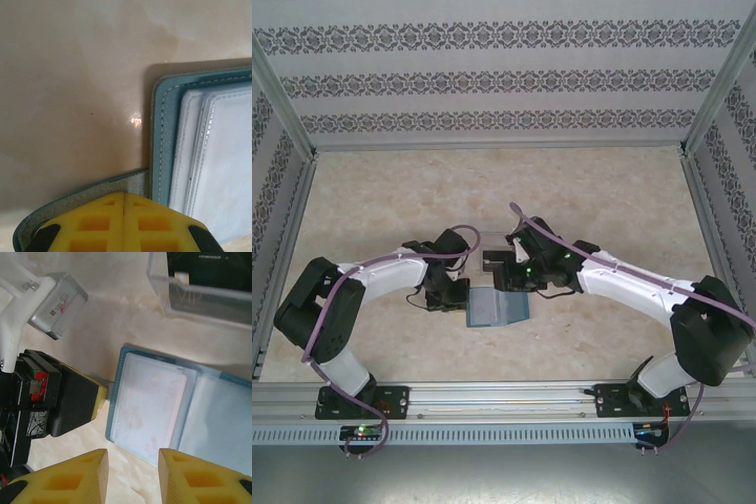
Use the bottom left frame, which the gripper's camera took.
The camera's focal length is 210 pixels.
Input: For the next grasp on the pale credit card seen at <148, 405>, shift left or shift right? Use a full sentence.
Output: Relative to the gripper, the pale credit card seen at <148, 405> is on the right.
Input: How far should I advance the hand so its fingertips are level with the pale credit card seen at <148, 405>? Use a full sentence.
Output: In the gripper's forward direction, the gap from the tips to the pale credit card seen at <148, 405> measures 9.2cm.
